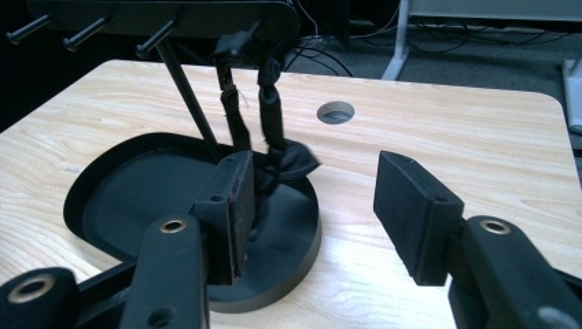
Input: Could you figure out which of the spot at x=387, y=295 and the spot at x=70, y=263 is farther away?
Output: The spot at x=70, y=263.
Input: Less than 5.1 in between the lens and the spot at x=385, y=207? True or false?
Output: True.
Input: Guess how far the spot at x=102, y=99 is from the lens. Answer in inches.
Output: 20.9 in.
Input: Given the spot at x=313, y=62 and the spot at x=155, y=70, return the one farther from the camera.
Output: The spot at x=313, y=62.
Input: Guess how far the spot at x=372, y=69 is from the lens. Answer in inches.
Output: 62.1 in.
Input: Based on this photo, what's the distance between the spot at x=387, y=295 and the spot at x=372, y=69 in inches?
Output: 59.8 in.
